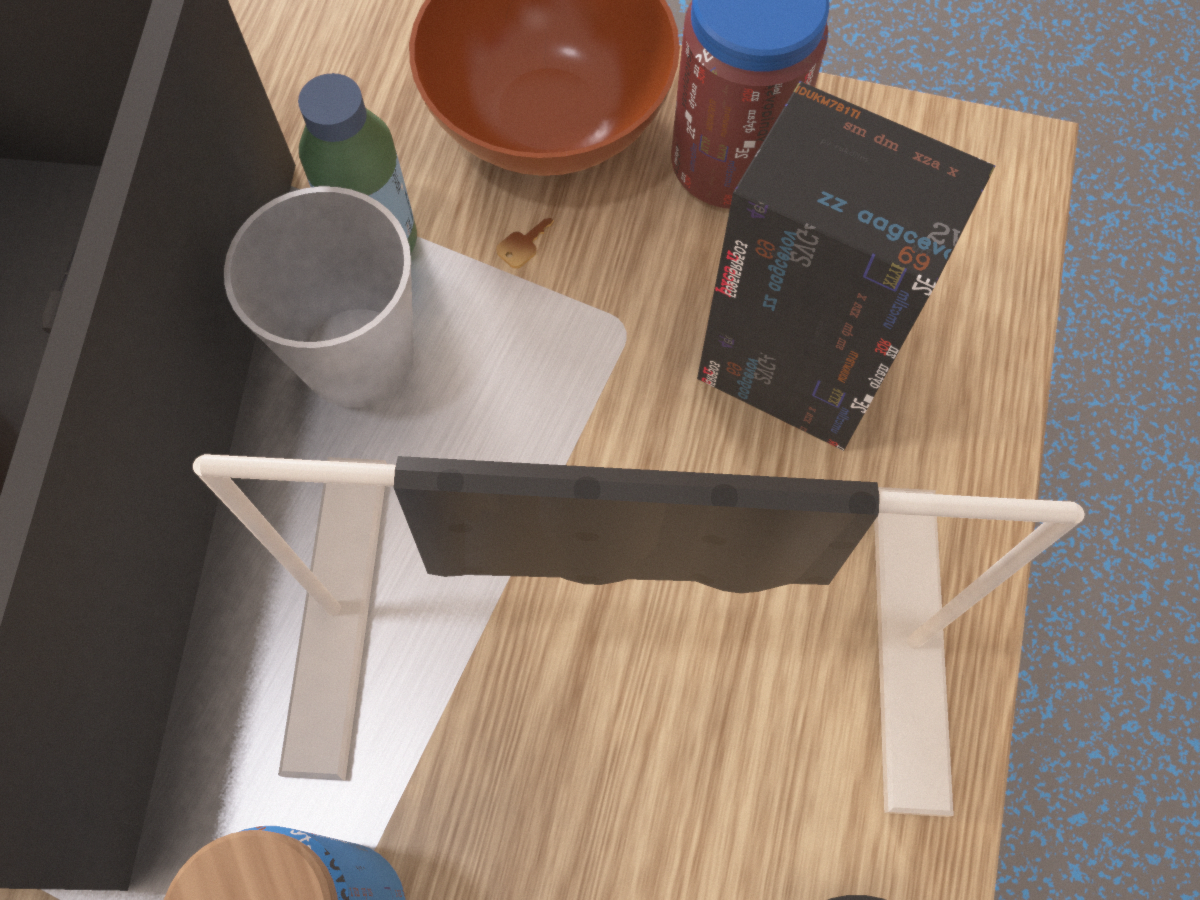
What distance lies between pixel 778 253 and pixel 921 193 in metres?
0.06

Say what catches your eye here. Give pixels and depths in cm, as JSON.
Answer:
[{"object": "cup", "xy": [328, 291], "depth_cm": 60.8}, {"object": "bowl", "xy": [544, 76], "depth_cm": 68.7}]

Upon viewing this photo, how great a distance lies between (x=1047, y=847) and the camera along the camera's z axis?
1.13 m

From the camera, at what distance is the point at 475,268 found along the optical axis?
0.64 meters

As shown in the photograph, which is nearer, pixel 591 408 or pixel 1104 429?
pixel 591 408

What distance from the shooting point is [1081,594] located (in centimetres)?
122.5

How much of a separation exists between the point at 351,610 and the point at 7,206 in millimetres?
324

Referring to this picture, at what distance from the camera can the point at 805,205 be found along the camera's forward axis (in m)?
0.45

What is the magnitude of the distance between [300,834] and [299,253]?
0.30m

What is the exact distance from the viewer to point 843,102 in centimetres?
46.9

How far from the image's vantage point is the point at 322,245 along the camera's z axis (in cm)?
57.8

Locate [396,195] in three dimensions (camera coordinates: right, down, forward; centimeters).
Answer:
(-10.7, -13.4, 59.4)

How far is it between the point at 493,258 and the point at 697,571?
0.28 meters

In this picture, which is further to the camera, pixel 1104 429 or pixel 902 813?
pixel 1104 429

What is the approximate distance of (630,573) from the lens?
17.12 inches

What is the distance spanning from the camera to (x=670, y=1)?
1526 millimetres

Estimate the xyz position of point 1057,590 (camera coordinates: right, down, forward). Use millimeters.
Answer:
(496, 152, 1227)

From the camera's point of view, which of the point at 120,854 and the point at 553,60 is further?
the point at 553,60
